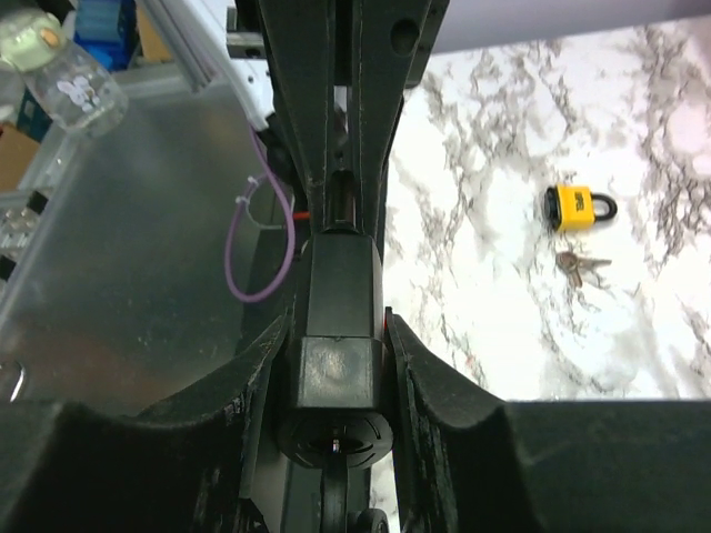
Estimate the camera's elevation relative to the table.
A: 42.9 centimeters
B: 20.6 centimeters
A

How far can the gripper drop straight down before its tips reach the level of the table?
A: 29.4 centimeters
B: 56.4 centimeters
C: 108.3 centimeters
A

